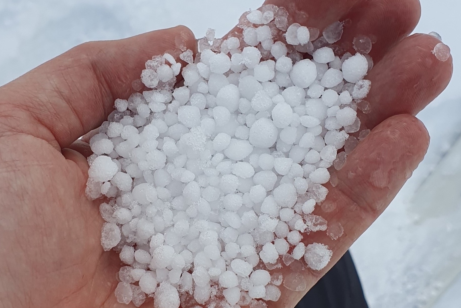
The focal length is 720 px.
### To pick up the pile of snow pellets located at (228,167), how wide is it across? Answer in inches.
About 3.0 in.

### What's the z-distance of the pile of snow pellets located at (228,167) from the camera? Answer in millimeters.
Close to 212 mm.

